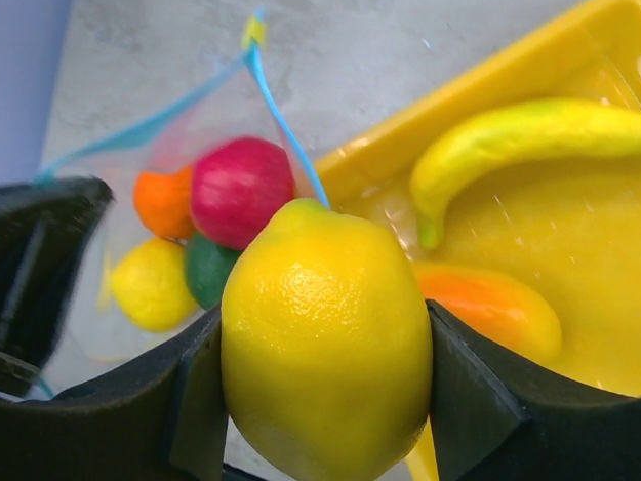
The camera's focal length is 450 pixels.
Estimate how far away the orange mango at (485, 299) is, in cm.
27.3
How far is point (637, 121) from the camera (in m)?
0.241
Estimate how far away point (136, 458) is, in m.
0.072
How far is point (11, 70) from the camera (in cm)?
48.5
